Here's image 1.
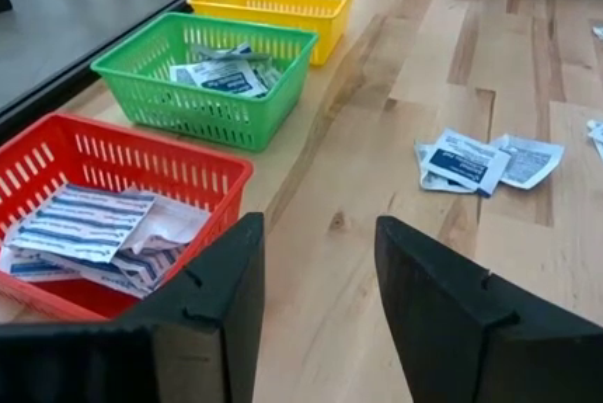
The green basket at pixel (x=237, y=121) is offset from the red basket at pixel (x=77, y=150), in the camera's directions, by 10.5 cm right, 2.1 cm up and 2.4 cm forward.
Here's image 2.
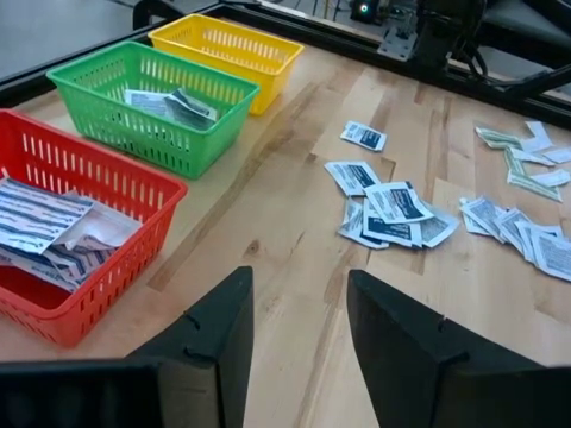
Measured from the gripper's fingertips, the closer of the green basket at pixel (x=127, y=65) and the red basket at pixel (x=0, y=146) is the red basket.
